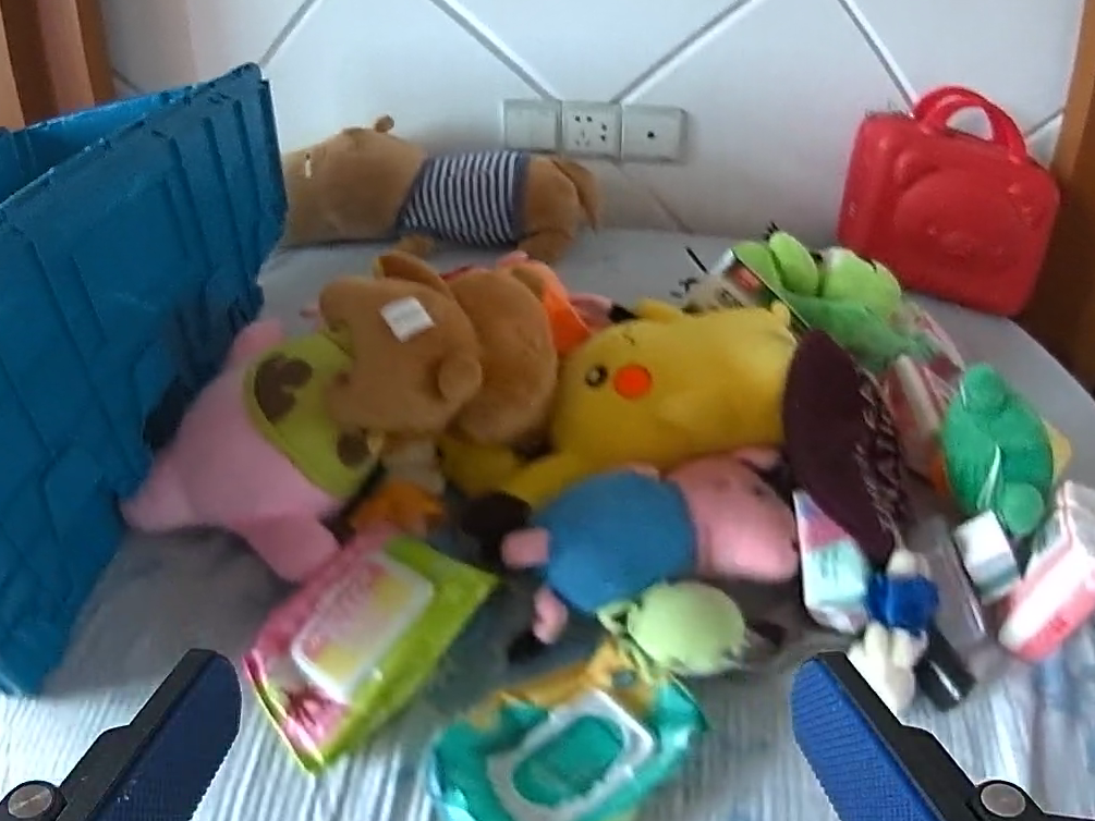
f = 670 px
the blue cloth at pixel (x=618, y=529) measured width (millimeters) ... 94
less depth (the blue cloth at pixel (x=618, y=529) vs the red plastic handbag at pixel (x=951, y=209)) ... blue cloth
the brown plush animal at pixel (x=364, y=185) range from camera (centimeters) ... 79.7
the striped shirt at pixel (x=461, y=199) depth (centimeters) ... 80.2
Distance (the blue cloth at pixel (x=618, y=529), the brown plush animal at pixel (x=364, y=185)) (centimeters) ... 60.8
